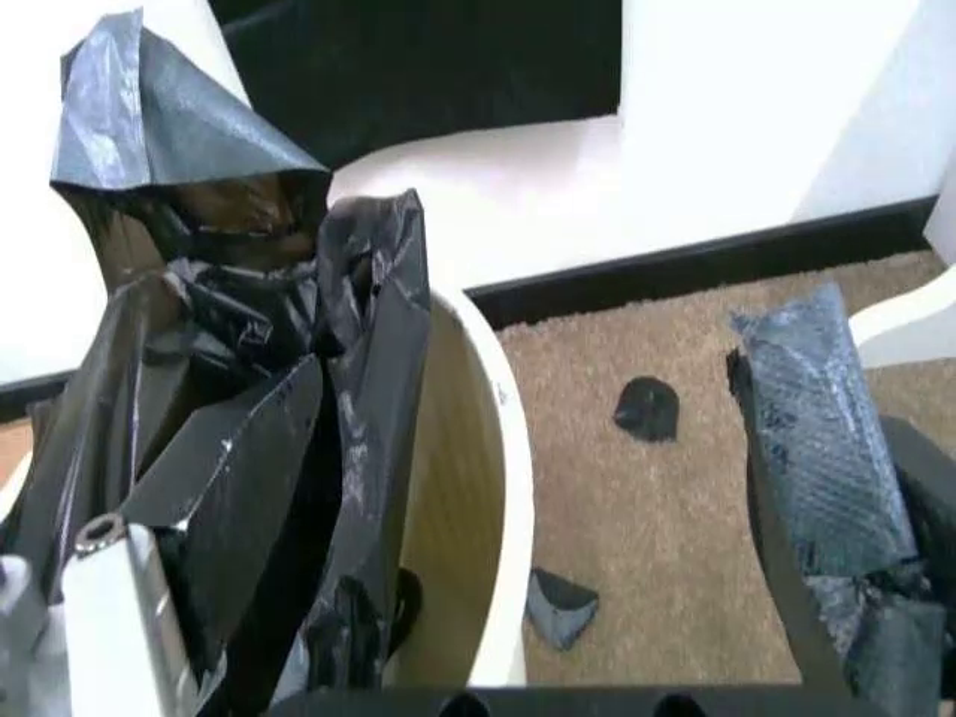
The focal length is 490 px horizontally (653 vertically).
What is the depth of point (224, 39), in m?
0.375
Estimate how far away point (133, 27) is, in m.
0.210
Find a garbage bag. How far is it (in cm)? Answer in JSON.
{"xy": [356, 78], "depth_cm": 39.6}
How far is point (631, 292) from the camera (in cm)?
57.5
